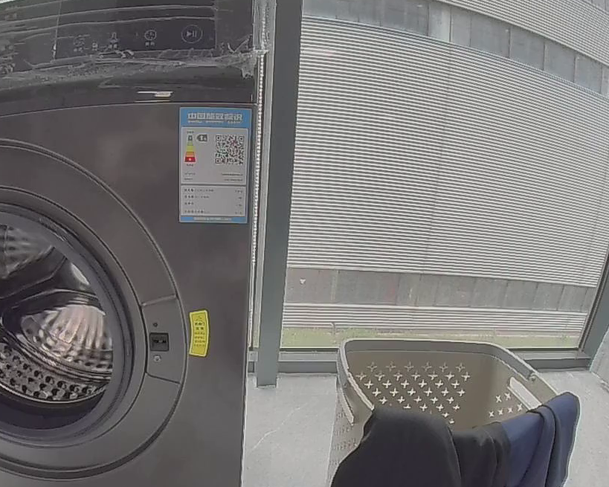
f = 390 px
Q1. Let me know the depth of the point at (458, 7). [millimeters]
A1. Somewhere near 1154 mm.

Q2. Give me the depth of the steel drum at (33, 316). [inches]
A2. Somewhere near 20.4 in.

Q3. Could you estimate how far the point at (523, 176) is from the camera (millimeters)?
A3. 1335 mm, roughly.

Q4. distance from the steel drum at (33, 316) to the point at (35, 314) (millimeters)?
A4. About 3 mm, straight-line.

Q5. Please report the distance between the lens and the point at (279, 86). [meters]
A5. Looks like 0.973 m.

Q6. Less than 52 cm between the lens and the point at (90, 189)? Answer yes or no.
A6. Yes.

